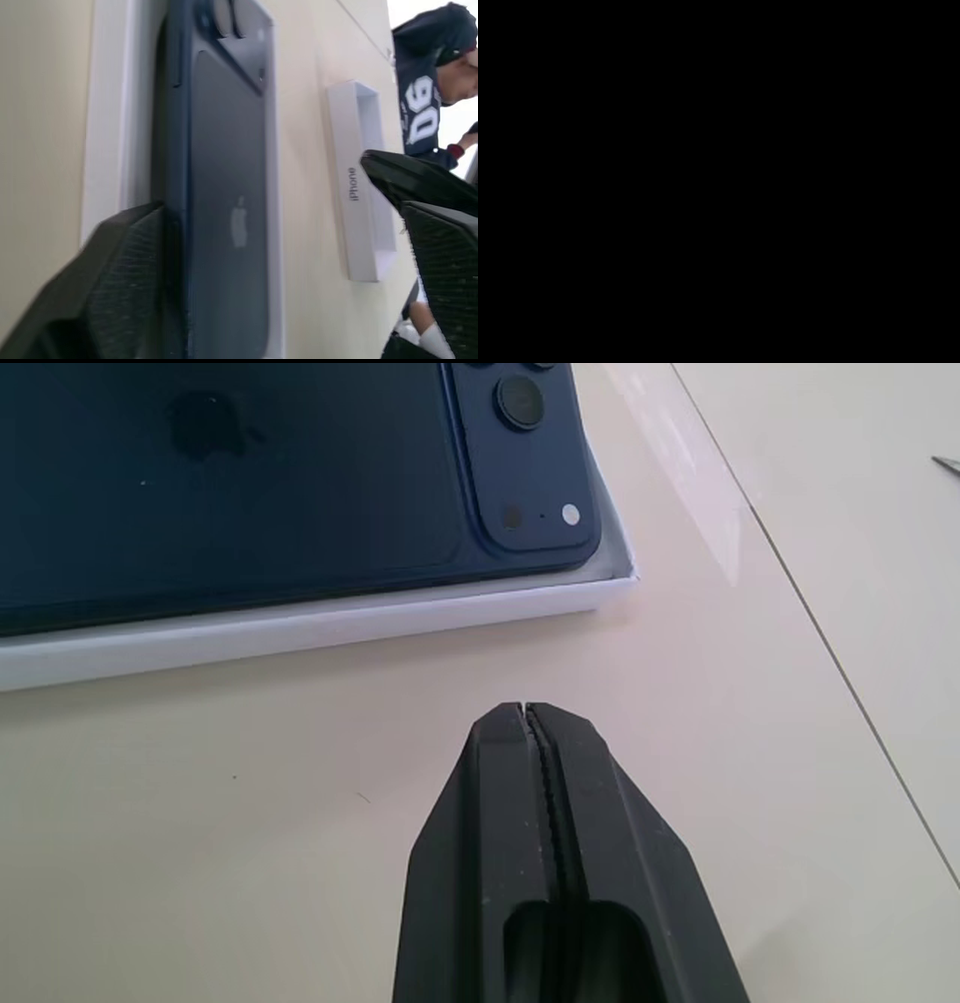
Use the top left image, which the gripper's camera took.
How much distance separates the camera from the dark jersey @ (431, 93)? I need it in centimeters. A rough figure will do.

100 cm

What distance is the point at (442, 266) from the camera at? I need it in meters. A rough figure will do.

0.08 m

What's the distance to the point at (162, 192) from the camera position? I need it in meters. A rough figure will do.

0.11 m

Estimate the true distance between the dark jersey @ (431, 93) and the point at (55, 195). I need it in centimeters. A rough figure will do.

113 cm

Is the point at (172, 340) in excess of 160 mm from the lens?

Nope

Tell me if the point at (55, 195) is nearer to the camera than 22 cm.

Yep

